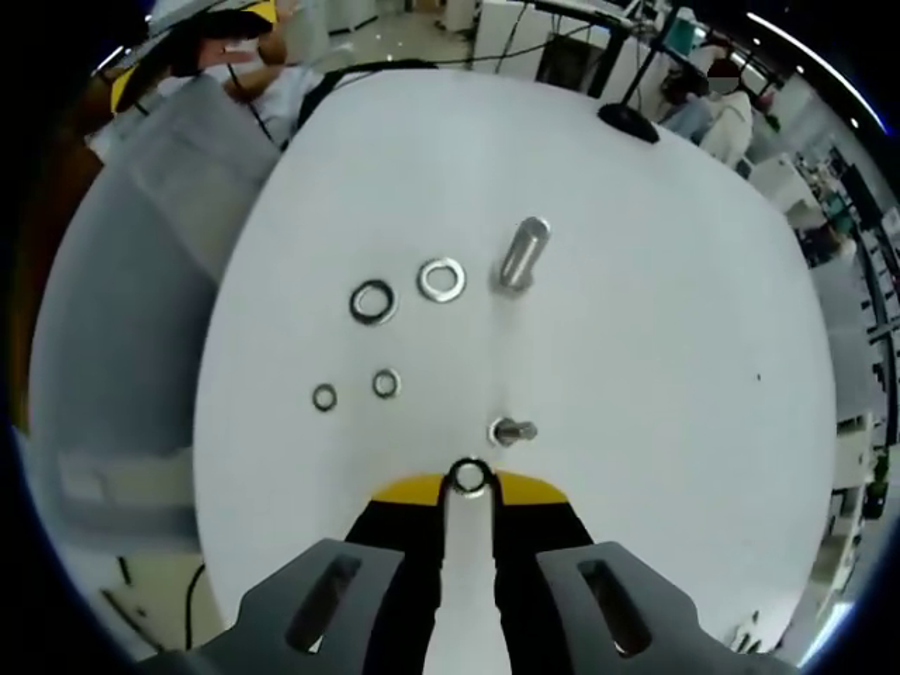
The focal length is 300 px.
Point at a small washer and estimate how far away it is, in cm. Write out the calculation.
Position in the image: (442, 263)
Edge pixels: (418, 280), (464, 280)
Size in pixels = 464 - 418 = 46 px
Actual size ~ 3.4 cm
Distance from the camera = focal length * actual size / size in pixels = 300 * 3.4 / 46 = 22.2 cm
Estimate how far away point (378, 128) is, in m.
0.264
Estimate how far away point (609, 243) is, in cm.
24.0
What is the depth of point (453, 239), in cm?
22.5
